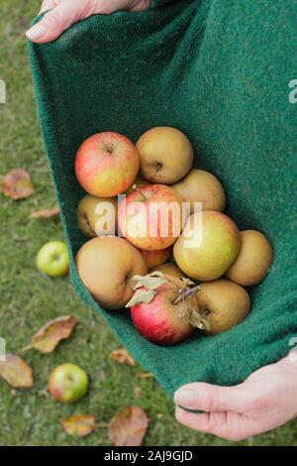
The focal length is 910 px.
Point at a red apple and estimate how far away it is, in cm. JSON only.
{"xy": [151, 217], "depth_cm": 98.0}
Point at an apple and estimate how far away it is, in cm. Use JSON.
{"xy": [110, 270], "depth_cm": 95.2}
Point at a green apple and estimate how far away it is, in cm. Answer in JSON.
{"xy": [207, 246], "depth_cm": 96.5}
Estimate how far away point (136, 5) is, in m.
0.99
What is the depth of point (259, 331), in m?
0.84
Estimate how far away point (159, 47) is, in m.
1.00
